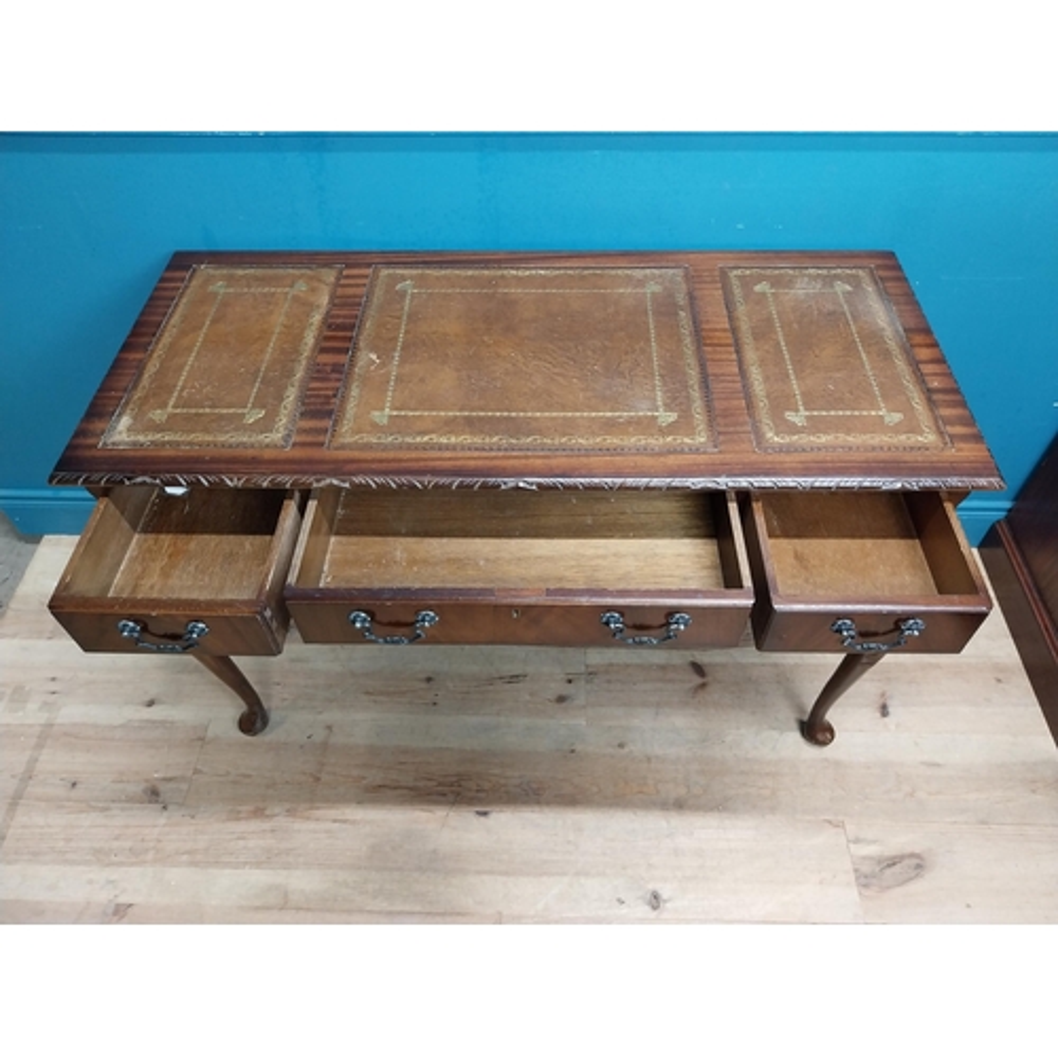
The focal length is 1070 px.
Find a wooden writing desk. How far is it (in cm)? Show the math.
Position in the image: (525, 464)
Edge pixels: (60, 464), (991, 464)
Apparent size = 991 - 60 = 931 px
True size: about 119.3 cm
Distance = focal length * true size / apparent size = 1070 * 119.3 / 931 = 137.1 cm
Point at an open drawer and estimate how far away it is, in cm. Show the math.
Position in the image: (519, 566)
Edge pixels: (295, 566), (748, 570)
Apparent size = sqrt((748 - 295)^2 + (570 - 566)^2) = 453 px
True size: about 60.1 cm
Distance = focal length * true size / apparent size = 1070 * 60.1 / 453 = 142.0 cm
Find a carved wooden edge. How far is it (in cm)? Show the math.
Position in the image: (582, 481)
Edge pixels: (49, 481), (997, 489)
Apparent size = sqrt((997 - 49)^2 + (489 - 481)^2) = 948 px
True size: about 113.2 cm
Distance = focal length * true size / apparent size = 1070 * 113.2 / 948 = 127.8 cm
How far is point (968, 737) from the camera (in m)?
1.68
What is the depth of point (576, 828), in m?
1.61
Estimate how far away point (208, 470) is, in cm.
128.7
